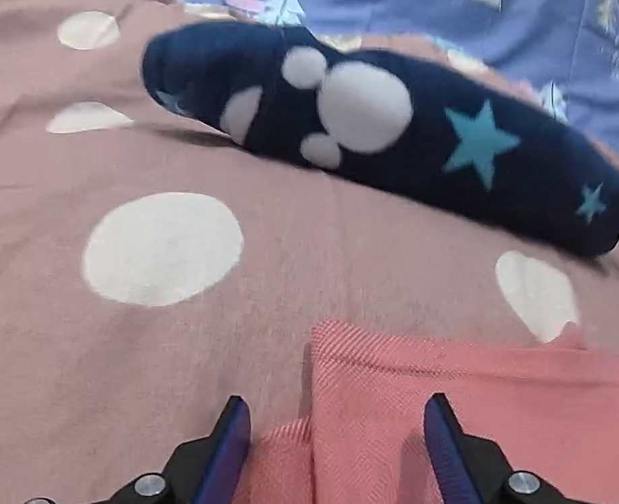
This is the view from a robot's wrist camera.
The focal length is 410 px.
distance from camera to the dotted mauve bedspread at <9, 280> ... 13.7cm
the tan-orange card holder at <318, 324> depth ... can't see any tan-orange card holder
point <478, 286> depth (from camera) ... 19.5cm
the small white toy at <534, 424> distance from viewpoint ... not in view
